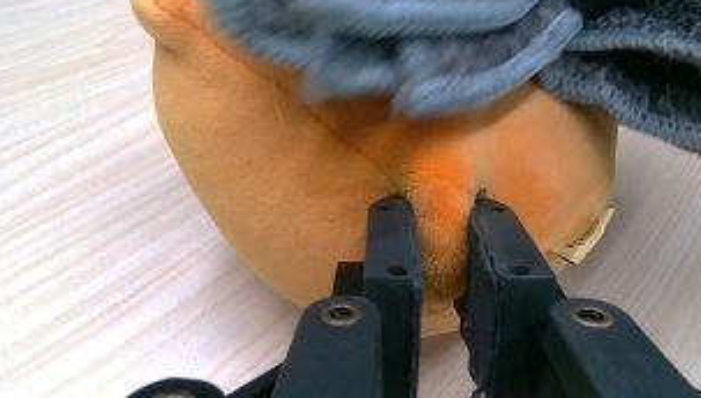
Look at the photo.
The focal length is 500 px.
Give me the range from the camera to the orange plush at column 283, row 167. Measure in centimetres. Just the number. 11.7
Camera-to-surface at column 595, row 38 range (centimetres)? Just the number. 10.4
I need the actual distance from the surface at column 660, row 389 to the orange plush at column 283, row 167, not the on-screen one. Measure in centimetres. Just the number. 8.6
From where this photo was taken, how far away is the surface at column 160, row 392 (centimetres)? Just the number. 6.0
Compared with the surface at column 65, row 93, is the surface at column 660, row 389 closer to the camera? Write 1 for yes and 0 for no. 1
